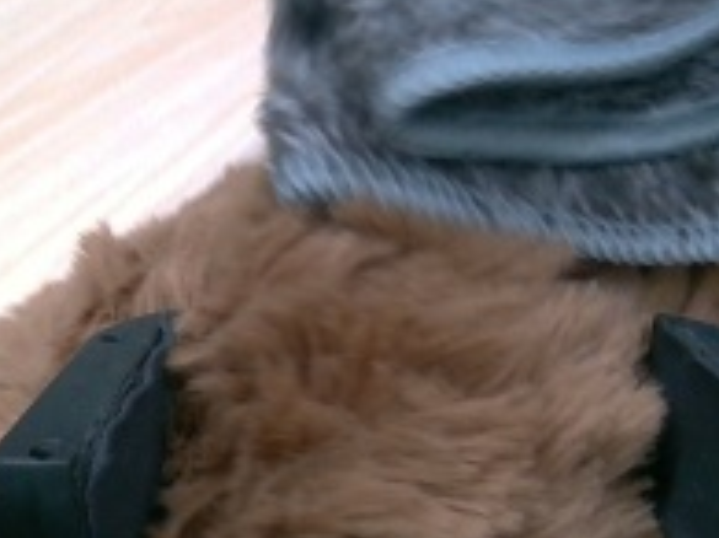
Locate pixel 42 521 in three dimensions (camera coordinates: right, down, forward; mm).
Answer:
(-27, 22, 67)

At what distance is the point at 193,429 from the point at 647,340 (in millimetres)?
56

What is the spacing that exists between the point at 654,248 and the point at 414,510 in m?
0.04

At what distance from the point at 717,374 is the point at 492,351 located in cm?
2.4

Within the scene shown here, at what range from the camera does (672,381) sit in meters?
0.09

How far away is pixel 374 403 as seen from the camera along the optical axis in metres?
0.09

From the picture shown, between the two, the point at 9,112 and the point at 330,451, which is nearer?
the point at 330,451

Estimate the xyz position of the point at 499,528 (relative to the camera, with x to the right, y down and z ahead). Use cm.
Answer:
(1.5, 2.7, 8.2)

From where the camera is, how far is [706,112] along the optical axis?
0.11 m

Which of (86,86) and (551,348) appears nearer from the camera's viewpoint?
(551,348)

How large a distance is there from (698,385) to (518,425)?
20 mm

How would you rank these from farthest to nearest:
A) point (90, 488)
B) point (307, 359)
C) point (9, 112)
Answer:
point (9, 112)
point (307, 359)
point (90, 488)

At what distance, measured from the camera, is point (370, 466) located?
0.277 ft

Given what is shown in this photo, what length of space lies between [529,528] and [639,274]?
36mm

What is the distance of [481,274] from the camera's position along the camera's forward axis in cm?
9.6

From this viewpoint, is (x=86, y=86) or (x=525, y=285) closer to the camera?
(x=525, y=285)

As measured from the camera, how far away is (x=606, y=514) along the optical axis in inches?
3.58

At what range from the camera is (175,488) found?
8.5cm

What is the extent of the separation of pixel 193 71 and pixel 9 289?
103 mm

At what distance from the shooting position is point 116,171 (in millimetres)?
262

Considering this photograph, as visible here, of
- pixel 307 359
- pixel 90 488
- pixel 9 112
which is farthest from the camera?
pixel 9 112

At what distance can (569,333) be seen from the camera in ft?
0.31

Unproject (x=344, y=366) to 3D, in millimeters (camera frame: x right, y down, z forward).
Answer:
(-2, 11, 90)
